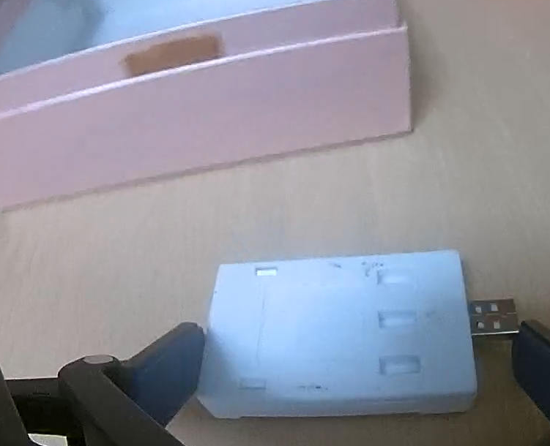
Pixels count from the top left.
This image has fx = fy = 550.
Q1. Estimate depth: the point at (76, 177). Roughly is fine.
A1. It's about 23 centimetres away.

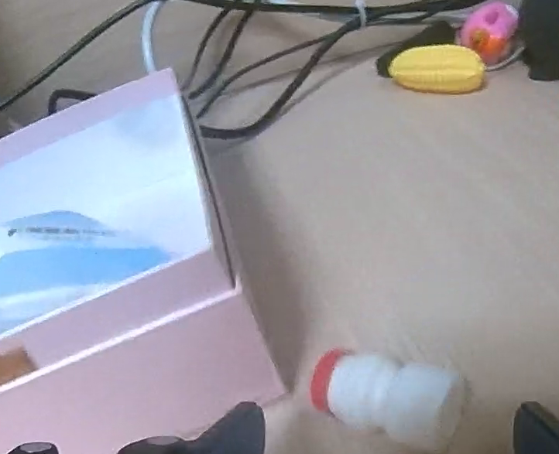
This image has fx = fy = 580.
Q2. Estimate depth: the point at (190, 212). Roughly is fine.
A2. It's about 32 centimetres away.

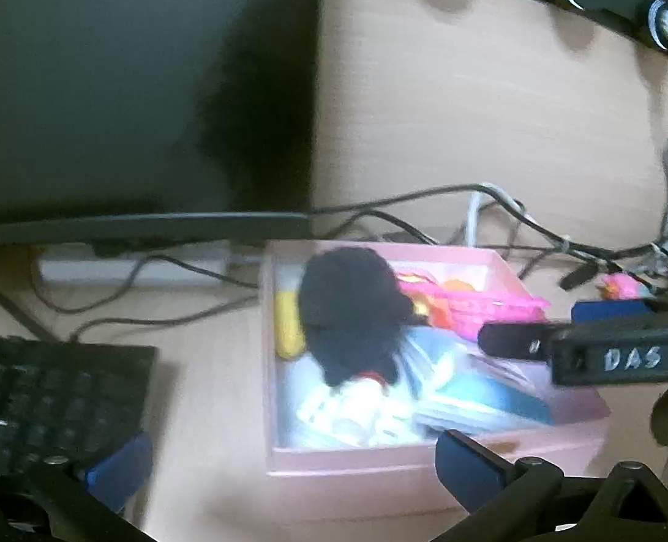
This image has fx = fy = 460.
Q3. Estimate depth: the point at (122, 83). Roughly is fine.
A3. It's about 25 centimetres away.

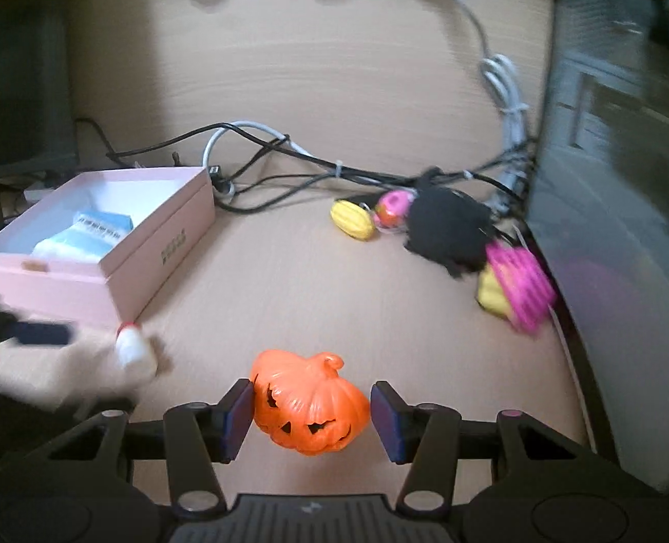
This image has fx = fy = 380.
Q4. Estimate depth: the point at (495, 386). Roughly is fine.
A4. It's about 25 centimetres away.

